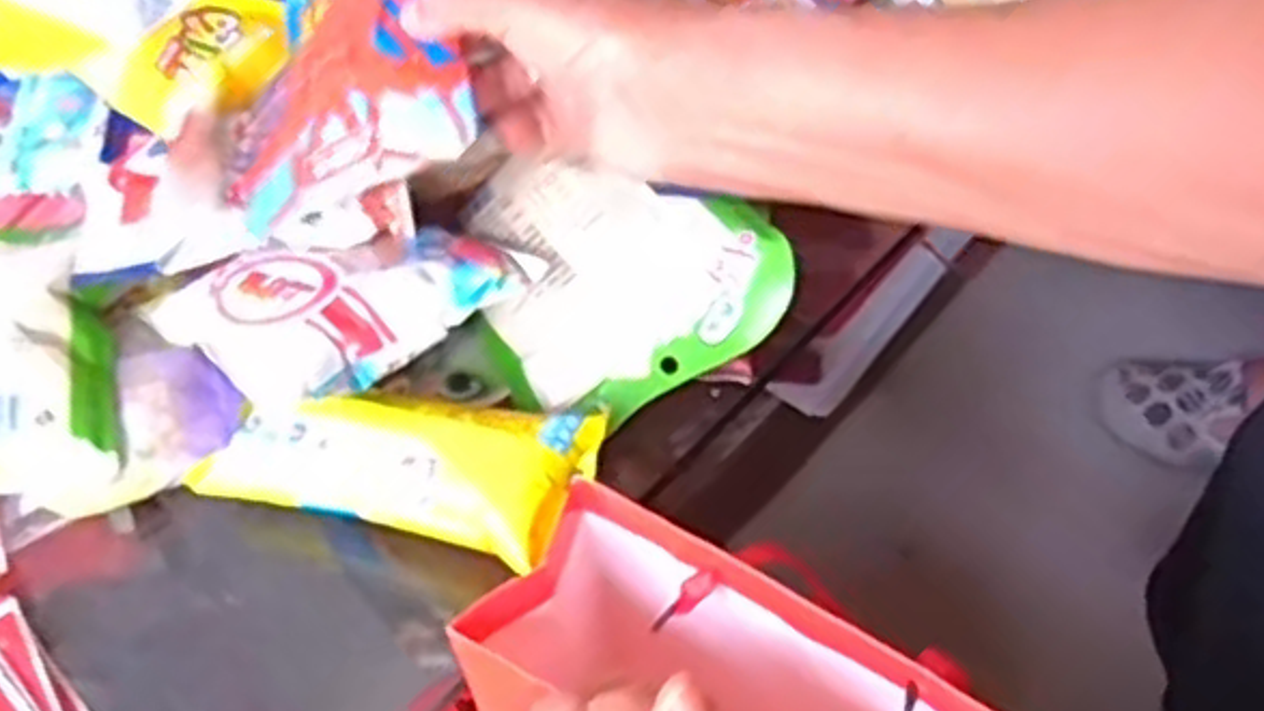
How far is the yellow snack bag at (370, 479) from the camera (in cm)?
45.1
